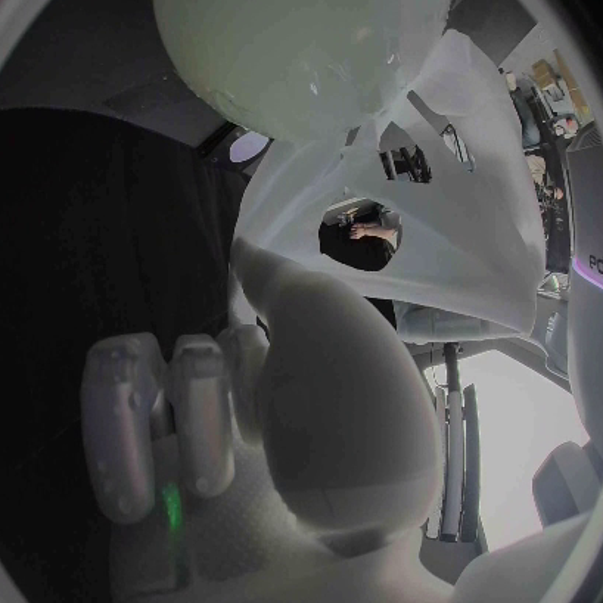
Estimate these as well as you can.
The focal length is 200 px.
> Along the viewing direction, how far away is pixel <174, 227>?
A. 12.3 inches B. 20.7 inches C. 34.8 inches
B.
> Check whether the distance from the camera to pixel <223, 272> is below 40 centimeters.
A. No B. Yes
A.
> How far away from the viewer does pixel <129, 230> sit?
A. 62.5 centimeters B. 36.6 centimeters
B.
